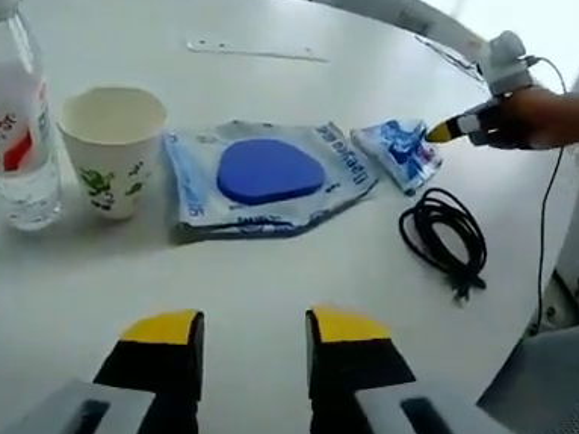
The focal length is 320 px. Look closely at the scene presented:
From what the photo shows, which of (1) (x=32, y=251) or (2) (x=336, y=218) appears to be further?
(2) (x=336, y=218)

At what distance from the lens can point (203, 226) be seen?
0.22 metres

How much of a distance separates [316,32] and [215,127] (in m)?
0.59

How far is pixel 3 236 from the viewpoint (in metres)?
0.16

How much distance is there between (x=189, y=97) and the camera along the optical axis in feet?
1.13

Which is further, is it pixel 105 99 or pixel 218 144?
pixel 218 144

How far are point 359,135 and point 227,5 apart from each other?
59.0 centimetres

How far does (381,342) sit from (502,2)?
2812 mm

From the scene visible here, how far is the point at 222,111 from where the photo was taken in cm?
34.7

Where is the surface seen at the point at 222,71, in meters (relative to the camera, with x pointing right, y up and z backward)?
(-0.093, 0.205, -0.413)

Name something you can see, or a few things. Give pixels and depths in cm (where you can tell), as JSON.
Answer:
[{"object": "coiled black cable", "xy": [446, 239]}, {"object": "paper cup", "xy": [114, 148], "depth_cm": 15.8}, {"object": "water bottle", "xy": [5, 99]}, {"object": "blue tissue pack", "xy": [398, 148], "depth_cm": 36.0}]

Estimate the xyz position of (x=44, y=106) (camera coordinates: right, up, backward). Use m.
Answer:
(-0.139, 0.059, -0.134)

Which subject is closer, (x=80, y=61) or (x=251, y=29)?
(x=80, y=61)

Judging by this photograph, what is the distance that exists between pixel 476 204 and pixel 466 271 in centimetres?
17.2

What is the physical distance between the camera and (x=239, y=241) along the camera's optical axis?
0.24 metres

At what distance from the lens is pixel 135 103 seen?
0.629 feet

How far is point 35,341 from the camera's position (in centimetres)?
13.6

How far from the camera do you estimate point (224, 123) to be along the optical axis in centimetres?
33.1
